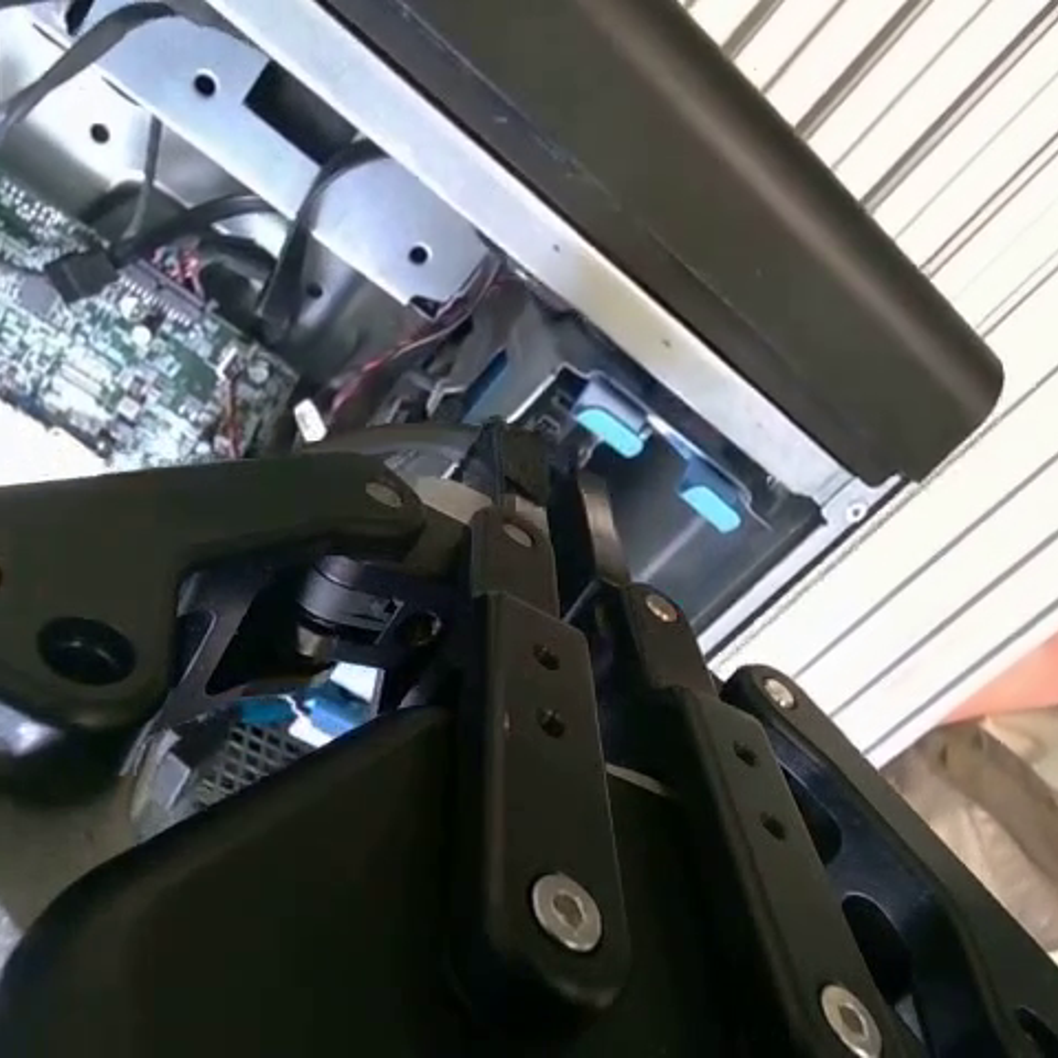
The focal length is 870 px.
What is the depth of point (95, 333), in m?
0.30
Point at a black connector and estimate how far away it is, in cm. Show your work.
Pixel: (82, 274)
Edge pixels: (53, 288), (108, 260)
Apparent size = √((108 − 53)² + (288 − 260)²) = 62 px
Real size ≈ 1.9 cm
Distance from the camera = focal length × real size ÷ apparent size = 870 × 1.9 ÷ 62 = 26.7 cm
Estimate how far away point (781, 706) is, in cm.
11.3
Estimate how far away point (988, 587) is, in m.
0.42
